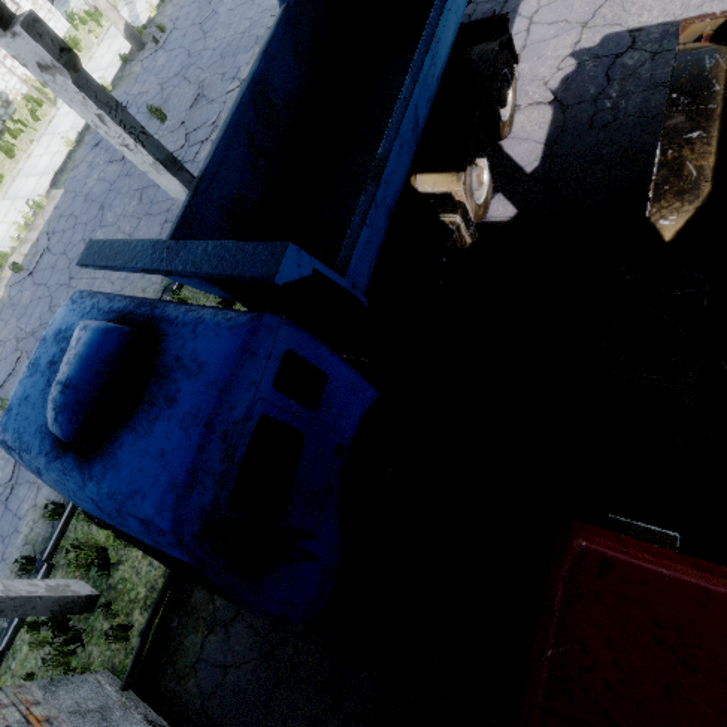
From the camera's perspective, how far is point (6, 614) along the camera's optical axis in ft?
21.8

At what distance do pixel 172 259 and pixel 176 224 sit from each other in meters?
1.88

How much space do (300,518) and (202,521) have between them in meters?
1.10

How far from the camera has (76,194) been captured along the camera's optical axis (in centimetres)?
1413

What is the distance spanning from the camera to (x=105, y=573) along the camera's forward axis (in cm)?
789

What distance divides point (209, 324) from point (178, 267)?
0.76 metres

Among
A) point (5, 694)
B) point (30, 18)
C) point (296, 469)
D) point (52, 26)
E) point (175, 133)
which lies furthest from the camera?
point (52, 26)

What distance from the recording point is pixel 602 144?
703 cm

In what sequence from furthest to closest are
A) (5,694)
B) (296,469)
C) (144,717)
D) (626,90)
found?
(626,90)
(144,717)
(5,694)
(296,469)

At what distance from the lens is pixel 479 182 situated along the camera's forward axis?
6.95 meters

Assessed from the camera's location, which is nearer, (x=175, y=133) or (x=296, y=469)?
(x=296, y=469)

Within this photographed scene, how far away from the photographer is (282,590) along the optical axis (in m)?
4.08

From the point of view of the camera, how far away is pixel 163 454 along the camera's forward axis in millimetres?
3306

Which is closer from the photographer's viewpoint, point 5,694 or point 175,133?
point 5,694

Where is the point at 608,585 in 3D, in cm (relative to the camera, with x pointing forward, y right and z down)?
(203, 98, 89)

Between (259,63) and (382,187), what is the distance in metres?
3.44

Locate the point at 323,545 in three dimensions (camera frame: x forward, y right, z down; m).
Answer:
(4.53, -0.39, 1.69)

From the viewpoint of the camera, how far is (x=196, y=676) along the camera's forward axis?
6.65m

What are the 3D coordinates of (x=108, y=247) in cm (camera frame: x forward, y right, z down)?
(467, -261, -119)

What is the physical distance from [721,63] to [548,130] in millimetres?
2604

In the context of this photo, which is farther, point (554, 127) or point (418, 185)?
point (554, 127)

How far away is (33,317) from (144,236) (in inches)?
158

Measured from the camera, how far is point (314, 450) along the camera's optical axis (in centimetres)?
415
